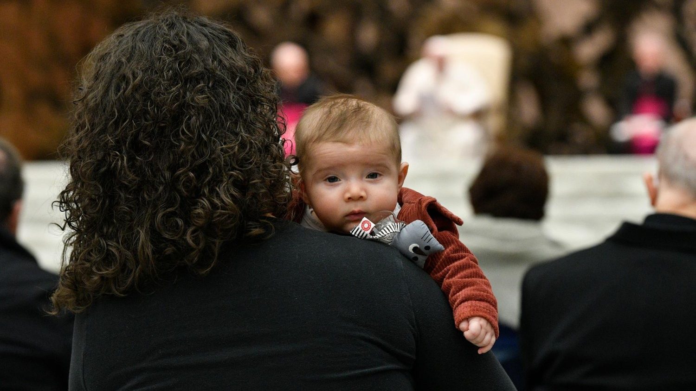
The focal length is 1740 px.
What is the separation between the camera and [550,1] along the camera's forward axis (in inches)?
1150

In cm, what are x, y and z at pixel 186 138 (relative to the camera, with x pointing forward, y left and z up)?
(320, 30, 10)

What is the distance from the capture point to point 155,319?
3.26 meters

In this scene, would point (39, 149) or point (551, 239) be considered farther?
point (39, 149)

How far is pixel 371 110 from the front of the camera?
4.11 metres

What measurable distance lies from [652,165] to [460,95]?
9.82 ft

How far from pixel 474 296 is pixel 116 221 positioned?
2.31 ft

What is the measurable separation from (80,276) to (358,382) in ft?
2.01

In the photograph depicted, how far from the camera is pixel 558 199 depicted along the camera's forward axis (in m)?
18.0

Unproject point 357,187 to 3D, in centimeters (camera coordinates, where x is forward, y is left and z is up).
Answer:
(395, -2, 2)

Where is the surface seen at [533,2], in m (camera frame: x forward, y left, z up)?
(27.37, -2.93, 3.06)

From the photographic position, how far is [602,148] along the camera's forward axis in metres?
27.5

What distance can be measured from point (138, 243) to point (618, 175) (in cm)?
1483

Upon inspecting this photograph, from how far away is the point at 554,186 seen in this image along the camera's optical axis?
18.0m

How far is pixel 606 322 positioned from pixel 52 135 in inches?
751

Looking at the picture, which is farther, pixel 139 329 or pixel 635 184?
pixel 635 184

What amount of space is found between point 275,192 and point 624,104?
1822cm

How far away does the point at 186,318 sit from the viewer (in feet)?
10.6

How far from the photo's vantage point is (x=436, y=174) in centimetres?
1780

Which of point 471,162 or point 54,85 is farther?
point 54,85

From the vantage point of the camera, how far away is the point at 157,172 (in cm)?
323

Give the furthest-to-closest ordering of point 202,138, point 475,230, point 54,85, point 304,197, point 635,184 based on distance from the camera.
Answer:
point 54,85
point 635,184
point 475,230
point 304,197
point 202,138

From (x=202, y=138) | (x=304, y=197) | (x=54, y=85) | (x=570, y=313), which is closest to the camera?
(x=202, y=138)
